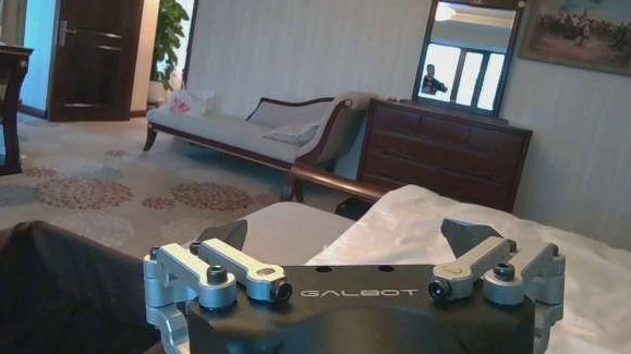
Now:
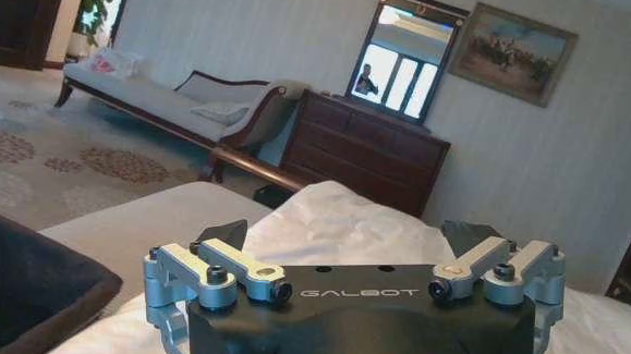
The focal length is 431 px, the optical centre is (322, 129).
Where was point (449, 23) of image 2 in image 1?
[510, 7]
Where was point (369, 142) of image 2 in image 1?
[445, 142]
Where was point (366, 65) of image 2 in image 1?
[429, 66]
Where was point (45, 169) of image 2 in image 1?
[143, 208]
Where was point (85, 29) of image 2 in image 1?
[160, 77]
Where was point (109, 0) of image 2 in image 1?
[177, 46]
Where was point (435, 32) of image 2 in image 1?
[497, 19]
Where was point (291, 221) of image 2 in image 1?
[375, 228]
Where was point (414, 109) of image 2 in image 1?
[487, 101]
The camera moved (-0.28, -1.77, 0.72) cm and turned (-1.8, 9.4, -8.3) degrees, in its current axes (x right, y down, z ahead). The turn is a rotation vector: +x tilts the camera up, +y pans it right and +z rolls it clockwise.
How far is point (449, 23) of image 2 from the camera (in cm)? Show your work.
In image 1: (510, 7)
Lens distortion: small
Without the rotation = (510, 7) rotated by (1.8, -9.4, 8.3) degrees = (448, 22)
Shift in x = 448 - 449 = -1 px, too small to triangulate
Depth by eye ≈ 462.3 cm
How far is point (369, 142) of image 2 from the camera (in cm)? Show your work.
In image 1: (445, 142)
Lens distortion: small
Without the rotation = (445, 142) rotated by (1.8, -9.4, 8.3) degrees = (369, 140)
Shift in y = 140 - 142 = -2 px, too small to triangulate
Depth by eye ≈ 425.2 cm
